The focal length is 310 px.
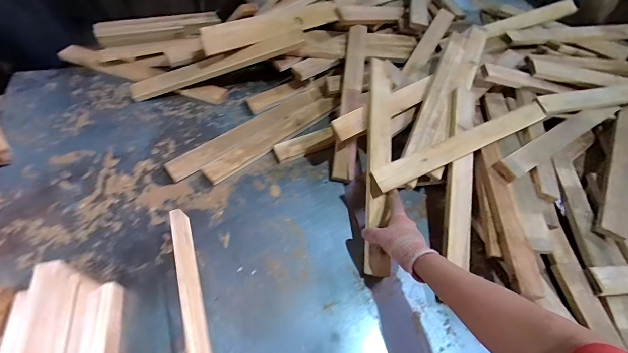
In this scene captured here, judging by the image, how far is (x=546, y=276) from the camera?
625 millimetres

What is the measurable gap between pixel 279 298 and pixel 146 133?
53.8 centimetres

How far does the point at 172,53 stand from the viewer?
2.862 ft

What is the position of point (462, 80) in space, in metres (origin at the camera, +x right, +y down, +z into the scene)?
(0.396, -0.256, 0.816)

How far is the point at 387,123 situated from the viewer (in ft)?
2.275

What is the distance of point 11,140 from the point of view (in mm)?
719

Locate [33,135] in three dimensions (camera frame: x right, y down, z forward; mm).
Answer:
(-679, -99, 739)

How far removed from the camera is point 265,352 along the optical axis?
53.4 centimetres

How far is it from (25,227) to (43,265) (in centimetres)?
14.9

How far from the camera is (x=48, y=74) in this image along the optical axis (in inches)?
34.80

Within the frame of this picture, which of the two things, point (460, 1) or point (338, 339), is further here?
point (460, 1)

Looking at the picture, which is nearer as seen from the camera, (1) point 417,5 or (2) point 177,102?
(2) point 177,102

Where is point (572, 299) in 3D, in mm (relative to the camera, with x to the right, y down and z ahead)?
(515, 245, 609)

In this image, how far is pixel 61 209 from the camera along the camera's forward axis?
2.132 feet

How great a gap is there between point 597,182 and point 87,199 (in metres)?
1.223

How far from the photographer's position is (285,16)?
34.84 inches

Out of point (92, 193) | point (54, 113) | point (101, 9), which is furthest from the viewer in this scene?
point (101, 9)

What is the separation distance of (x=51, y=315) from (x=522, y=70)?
50.24 inches

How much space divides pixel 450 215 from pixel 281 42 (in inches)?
24.94

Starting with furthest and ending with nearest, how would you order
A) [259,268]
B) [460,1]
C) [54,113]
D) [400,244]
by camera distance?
1. [460,1]
2. [54,113]
3. [259,268]
4. [400,244]

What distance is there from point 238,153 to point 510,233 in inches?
24.25

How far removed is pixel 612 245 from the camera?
68.8cm

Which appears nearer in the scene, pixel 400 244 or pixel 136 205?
pixel 400 244
